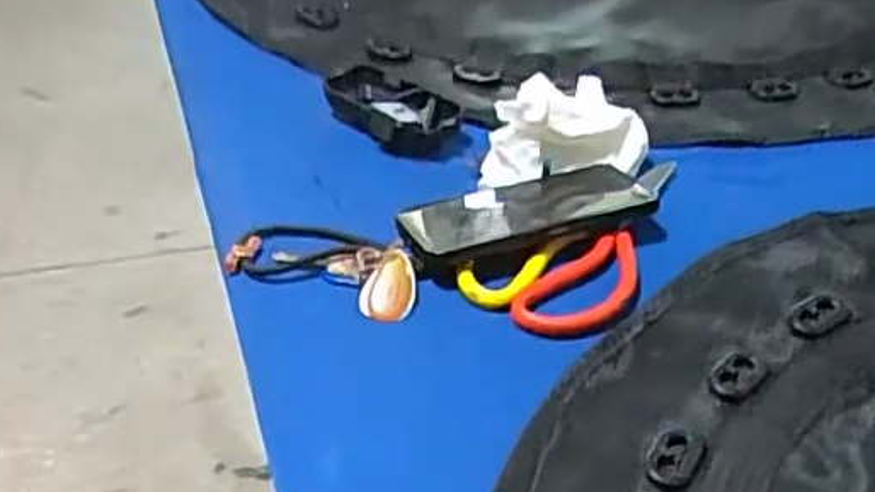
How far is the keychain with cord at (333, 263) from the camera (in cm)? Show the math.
Edges: (225, 251), (418, 291)
Actual span ≈ 12.4 cm
Span in the image = √((418 - 225)² + (291 - 251)²) = 197 px
Focal length ≈ 980 px
Distance from the camera = focal length × actual span / span in the image = 980 × 12.4 / 197 = 61.7 cm
